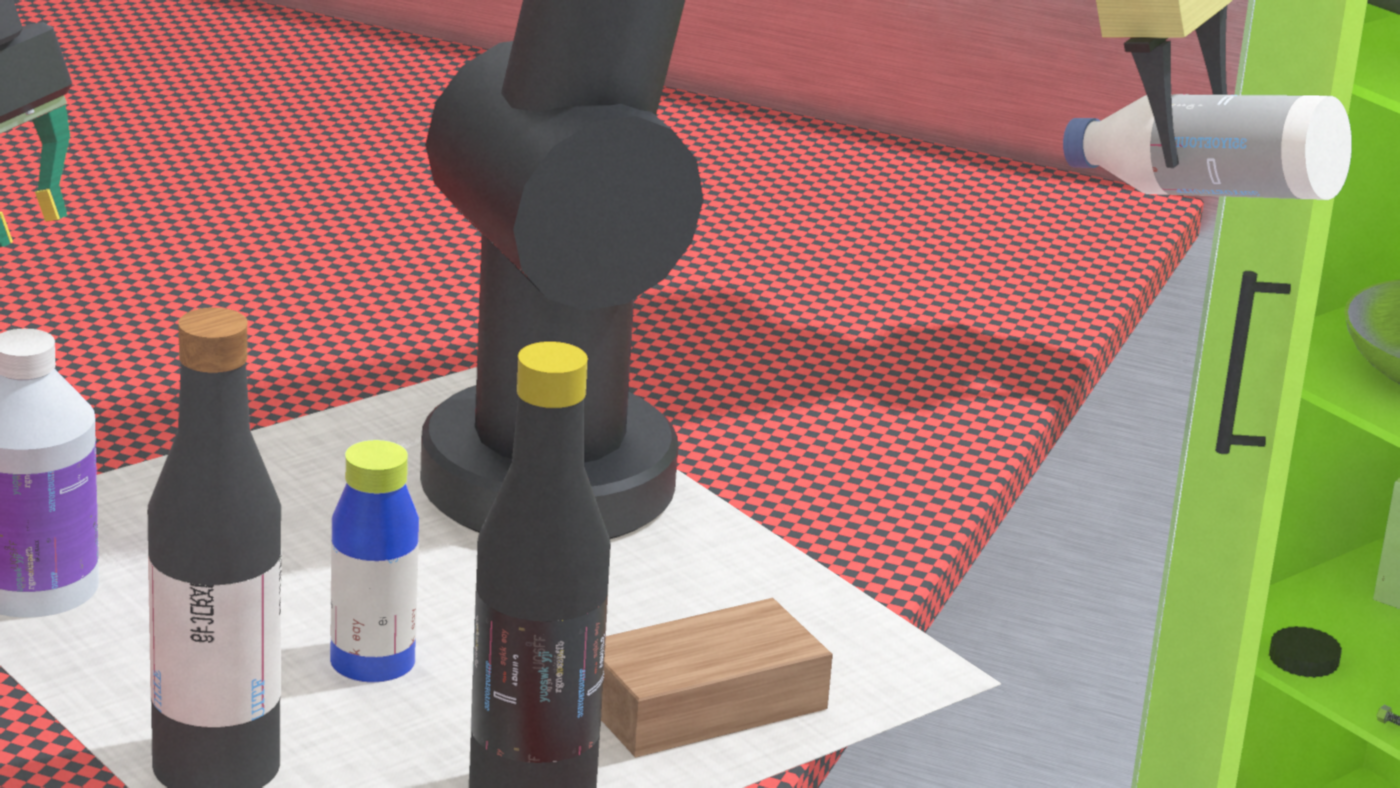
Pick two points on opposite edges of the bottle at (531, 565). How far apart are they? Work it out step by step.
True span ≈ 5.9 cm
Edge pixels: (476, 563), (609, 569)
Apparent span = √((609 - 476)² + (569 - 563)²) = 133 px
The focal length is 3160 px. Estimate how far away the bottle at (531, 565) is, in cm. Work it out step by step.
Depth = focal length · true span / apparent span = 3160 · 5.9 / 133 = 140.2 cm
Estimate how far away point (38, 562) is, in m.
1.583
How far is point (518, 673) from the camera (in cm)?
141.7
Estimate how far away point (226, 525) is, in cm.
140.3
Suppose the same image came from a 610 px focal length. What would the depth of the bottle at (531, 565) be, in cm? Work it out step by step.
Depth = focal length · true span / apparent span = 610 · 5.9 / 133 = 27.1 cm
